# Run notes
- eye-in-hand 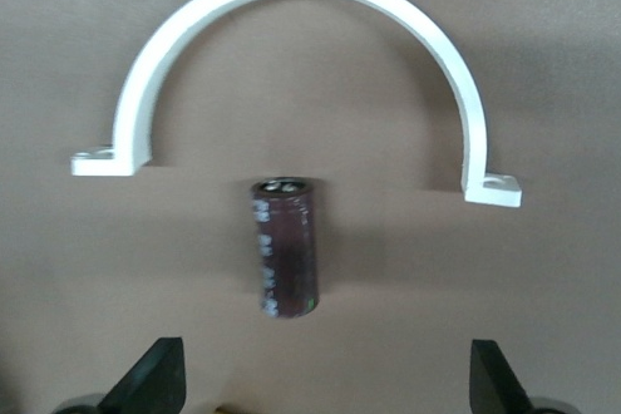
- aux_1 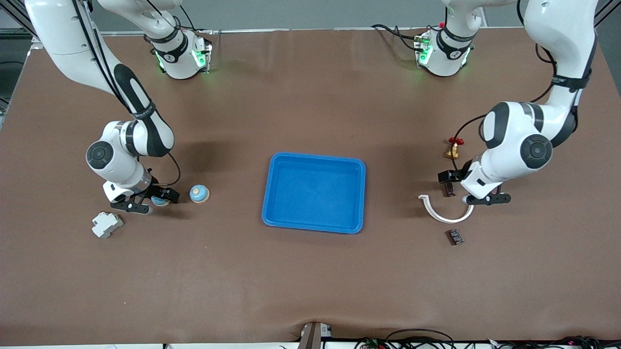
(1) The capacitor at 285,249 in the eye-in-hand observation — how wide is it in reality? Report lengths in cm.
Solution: 2.5
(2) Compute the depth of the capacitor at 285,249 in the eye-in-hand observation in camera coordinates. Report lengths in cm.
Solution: 21.8
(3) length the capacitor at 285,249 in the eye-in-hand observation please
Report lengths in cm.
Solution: 6.5
